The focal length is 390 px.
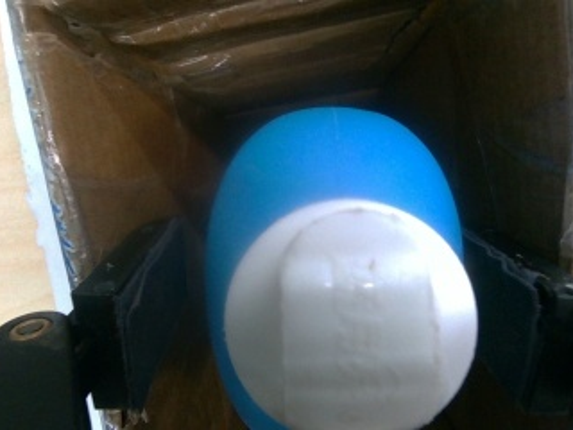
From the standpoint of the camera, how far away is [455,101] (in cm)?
11.6

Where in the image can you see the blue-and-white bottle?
[337, 269]

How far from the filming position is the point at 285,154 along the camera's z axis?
0.220 ft

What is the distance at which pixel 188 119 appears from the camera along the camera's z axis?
0.514 feet

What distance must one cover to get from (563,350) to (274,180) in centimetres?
5.5

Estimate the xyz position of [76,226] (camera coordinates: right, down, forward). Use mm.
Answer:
(-44, 2, 79)

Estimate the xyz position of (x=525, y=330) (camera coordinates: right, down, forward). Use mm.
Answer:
(41, 20, 68)

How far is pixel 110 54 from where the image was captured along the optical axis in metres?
0.101

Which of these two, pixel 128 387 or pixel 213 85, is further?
pixel 213 85

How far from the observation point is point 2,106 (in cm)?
26.3

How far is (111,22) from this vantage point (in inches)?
3.69

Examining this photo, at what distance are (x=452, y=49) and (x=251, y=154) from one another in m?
0.079

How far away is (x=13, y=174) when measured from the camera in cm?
26.7

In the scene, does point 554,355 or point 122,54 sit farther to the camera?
point 122,54

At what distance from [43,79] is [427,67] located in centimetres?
11.8

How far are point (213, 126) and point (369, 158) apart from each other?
136mm

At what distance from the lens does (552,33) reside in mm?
73

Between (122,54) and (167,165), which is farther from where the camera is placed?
(167,165)
